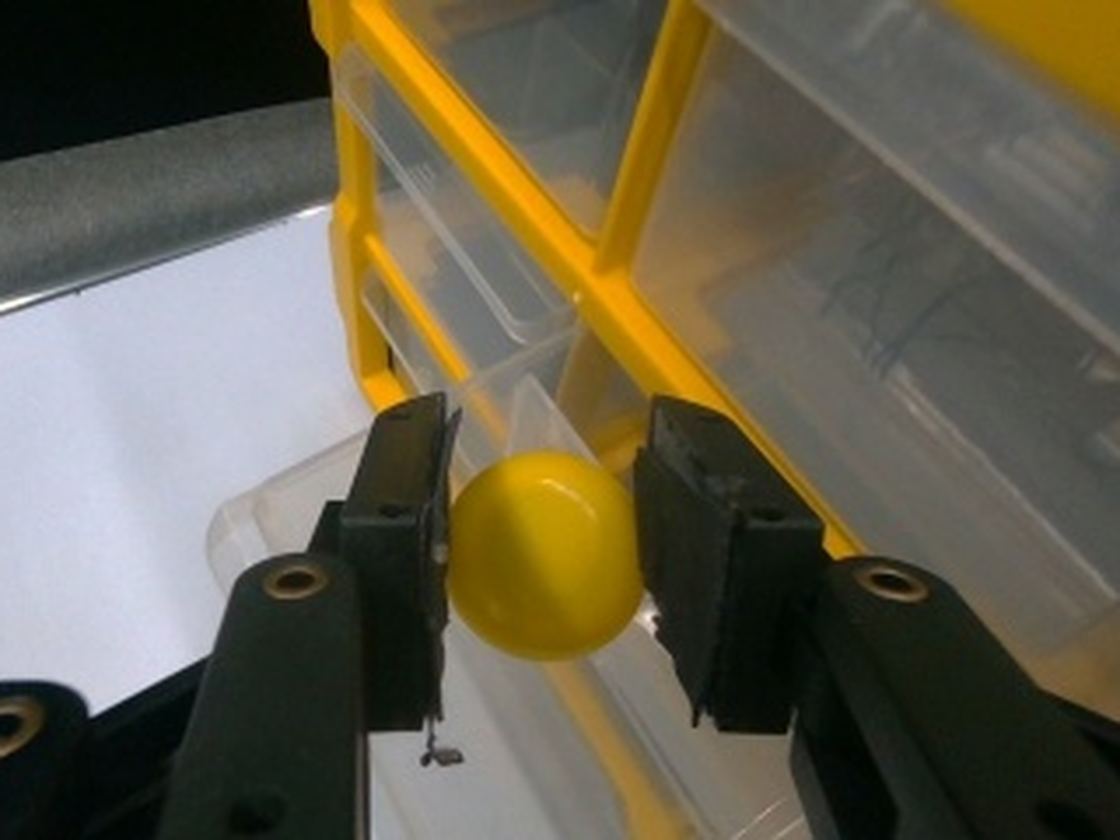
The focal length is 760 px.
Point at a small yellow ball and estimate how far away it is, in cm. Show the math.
Location: (544, 554)
Edges: (546, 449), (546, 659)
Size in the image = 659 − 449 = 210 px
Physical size ≈ 2.4 cm
Depth = focal length × physical size / size in the image = 760 × 2.4 / 210 = 8.7 cm
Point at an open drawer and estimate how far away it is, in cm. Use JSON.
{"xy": [292, 509], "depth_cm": 15.5}
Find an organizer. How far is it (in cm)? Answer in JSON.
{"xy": [642, 330], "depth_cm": 16.3}
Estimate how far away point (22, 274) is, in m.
1.195
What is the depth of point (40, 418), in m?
0.379
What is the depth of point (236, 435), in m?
0.382
